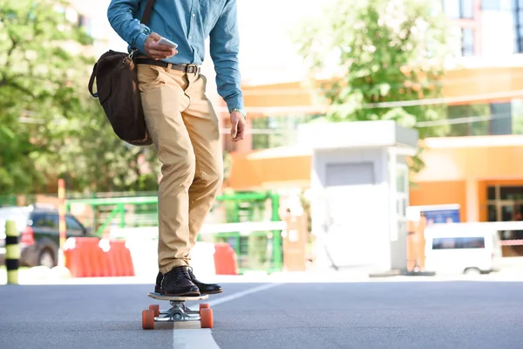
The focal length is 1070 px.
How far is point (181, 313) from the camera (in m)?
4.945
